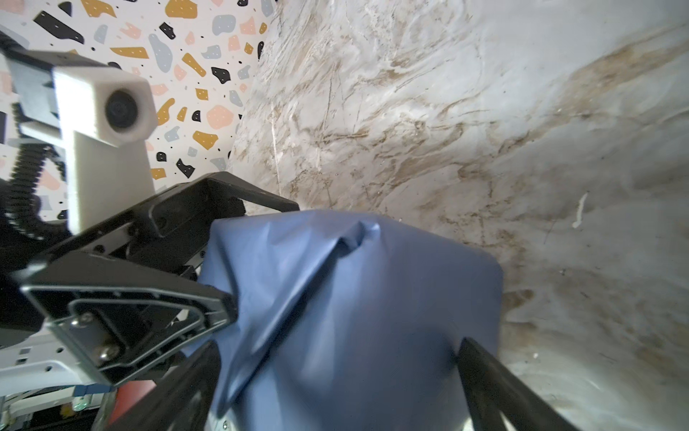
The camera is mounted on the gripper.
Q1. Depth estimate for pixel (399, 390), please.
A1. 83 mm

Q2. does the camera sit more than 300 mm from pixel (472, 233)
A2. no

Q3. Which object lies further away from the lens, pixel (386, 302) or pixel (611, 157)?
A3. pixel (611, 157)

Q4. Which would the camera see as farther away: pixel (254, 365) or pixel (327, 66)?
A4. pixel (327, 66)

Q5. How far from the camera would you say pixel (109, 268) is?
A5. 107 mm

